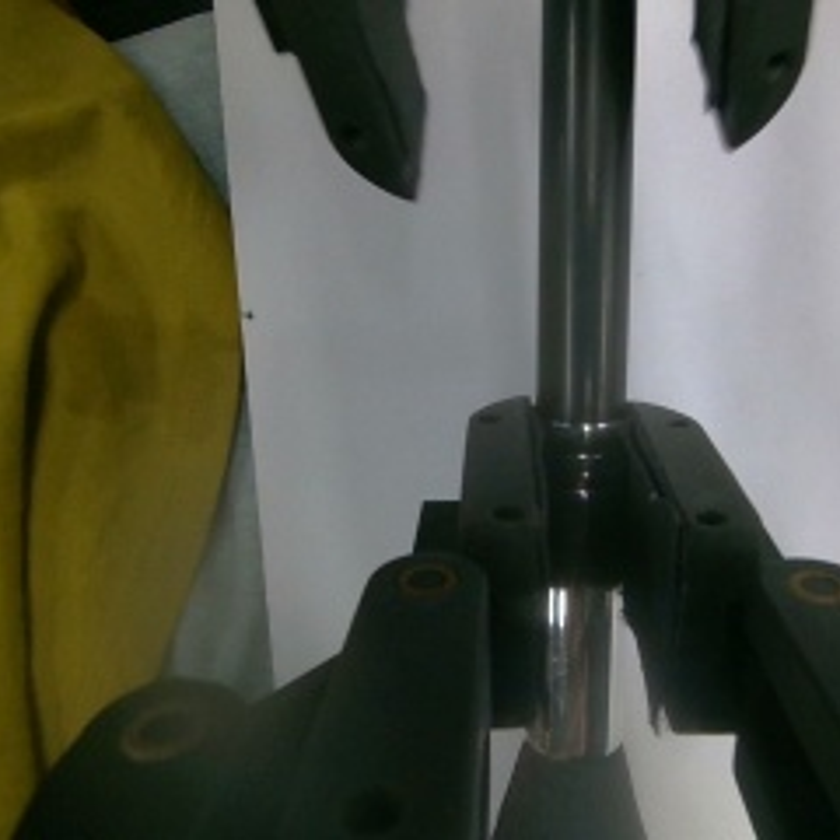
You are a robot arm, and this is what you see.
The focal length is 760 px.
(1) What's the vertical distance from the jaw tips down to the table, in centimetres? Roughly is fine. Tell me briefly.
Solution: I'd estimate 6 cm.
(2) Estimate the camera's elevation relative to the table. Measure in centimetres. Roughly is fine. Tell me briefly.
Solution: The camera is at 17 cm.
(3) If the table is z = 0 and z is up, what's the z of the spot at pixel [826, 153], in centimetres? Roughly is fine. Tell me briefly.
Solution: It's 0 cm up.
